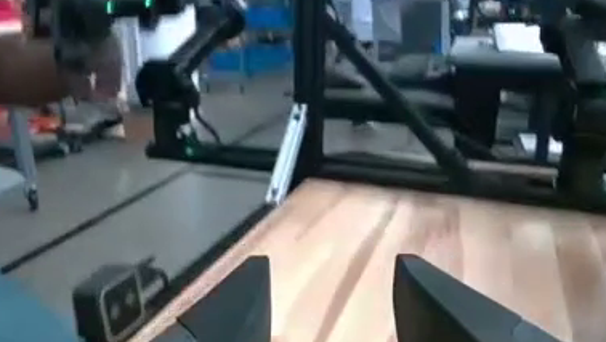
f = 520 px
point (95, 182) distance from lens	309 cm.
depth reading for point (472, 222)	63 cm.
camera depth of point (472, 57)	99 cm.
